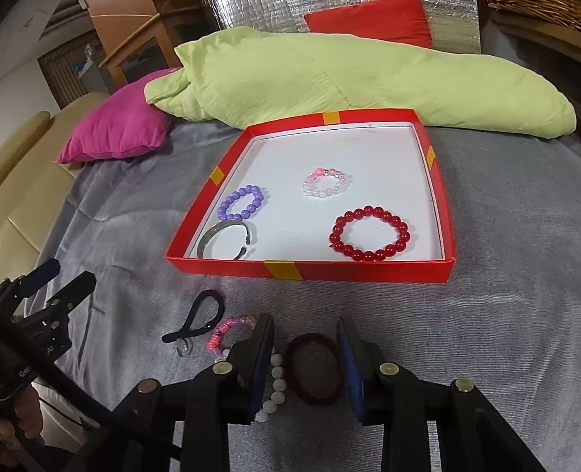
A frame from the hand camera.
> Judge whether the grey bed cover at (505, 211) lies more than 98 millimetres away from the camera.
yes
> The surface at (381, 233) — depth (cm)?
21.0 centimetres
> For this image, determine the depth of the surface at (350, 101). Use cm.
35.7 centimetres
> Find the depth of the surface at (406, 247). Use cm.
19.5 centimetres
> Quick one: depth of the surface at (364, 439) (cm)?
11.8 centimetres
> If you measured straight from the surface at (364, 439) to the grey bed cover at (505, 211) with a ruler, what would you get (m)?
0.247 metres
